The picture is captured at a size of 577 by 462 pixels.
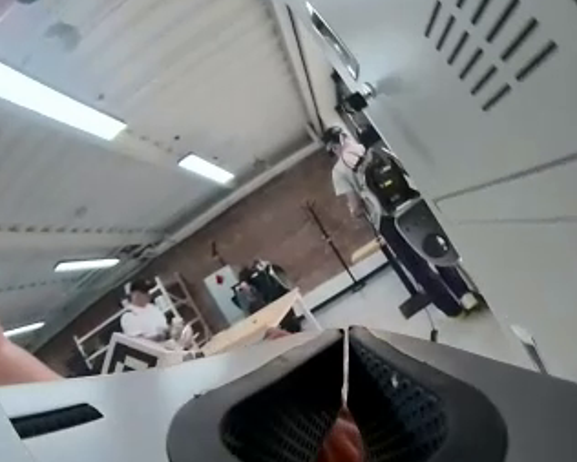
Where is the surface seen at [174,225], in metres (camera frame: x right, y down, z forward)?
(-2.256, -0.079, 5.413)

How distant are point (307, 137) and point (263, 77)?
80.23 inches

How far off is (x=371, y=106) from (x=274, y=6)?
7.644ft

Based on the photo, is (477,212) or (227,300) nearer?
(477,212)

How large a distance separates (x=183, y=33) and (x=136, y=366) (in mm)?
2571

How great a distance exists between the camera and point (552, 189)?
9.8cm

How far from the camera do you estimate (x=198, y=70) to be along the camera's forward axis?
7.929 ft

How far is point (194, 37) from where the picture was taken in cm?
203.6

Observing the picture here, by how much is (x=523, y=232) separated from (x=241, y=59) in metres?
3.035

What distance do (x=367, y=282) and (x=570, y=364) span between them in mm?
4875

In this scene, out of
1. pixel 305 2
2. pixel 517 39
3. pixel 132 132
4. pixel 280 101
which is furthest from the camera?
pixel 280 101

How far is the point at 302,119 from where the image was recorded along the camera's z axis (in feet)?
13.925

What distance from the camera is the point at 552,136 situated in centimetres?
8.2

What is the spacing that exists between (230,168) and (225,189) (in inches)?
23.00

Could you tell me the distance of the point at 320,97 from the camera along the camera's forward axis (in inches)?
136.94

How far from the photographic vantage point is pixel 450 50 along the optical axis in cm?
11.3

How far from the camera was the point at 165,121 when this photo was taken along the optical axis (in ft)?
9.410

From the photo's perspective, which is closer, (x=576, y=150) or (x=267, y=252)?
(x=576, y=150)

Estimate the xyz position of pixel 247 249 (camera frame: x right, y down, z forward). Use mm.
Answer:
(-769, 345, 5231)

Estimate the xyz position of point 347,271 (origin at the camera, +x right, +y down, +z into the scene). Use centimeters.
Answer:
(104.8, 73.5, 487.5)

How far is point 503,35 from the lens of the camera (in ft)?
0.247

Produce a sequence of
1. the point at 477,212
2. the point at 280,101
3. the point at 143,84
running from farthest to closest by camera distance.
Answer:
the point at 280,101
the point at 143,84
the point at 477,212
